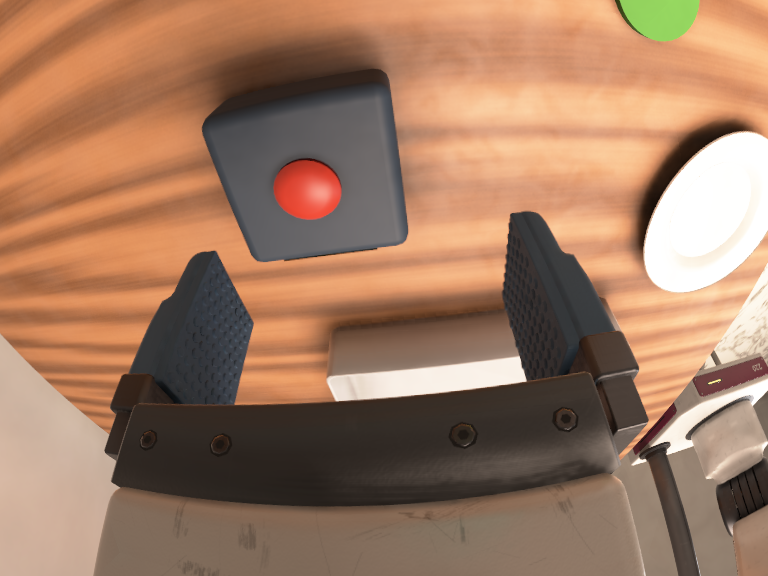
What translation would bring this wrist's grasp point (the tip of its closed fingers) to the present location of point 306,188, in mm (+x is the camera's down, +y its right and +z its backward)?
(-46, -33, -60)

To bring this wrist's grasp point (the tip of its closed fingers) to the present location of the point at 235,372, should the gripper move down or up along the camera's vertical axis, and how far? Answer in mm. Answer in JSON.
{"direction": "down", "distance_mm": 34}

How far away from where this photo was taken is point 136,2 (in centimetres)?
15.1

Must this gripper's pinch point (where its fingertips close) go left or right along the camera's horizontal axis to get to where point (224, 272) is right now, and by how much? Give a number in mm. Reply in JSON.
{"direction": "left", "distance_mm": 48}

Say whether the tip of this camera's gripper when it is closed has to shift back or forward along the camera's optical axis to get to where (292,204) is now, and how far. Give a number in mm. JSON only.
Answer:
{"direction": "forward", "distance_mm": 66}

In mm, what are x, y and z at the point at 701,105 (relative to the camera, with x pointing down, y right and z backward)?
(-131, 228, -194)

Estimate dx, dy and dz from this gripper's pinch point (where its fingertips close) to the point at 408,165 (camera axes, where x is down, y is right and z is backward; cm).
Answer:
(-7.3, 2.2, -10.9)

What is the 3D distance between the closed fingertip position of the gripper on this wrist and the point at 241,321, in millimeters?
49

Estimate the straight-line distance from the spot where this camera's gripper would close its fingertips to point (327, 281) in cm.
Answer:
18.2

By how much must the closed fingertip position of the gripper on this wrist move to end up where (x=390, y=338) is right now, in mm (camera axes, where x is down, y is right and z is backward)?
(47, 12, -194)

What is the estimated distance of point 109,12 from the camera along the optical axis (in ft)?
0.496

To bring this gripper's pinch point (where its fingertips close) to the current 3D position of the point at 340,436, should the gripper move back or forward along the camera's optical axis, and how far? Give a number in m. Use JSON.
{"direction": "back", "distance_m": 0.068}

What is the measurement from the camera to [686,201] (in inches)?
9.68

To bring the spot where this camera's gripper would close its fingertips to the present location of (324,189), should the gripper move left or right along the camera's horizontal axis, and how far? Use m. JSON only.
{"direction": "left", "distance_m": 0.024}

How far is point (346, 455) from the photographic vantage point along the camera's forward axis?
0.060m

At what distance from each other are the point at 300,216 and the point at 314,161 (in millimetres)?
33

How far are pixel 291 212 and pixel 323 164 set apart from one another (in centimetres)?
3.3

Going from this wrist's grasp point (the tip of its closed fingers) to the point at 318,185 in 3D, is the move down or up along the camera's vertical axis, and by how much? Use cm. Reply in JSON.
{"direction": "up", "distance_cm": 4.7}

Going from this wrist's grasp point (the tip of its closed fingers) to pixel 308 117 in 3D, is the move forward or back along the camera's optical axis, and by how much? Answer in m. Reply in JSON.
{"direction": "forward", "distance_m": 0.041}

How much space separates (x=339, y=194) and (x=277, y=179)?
0.109 ft
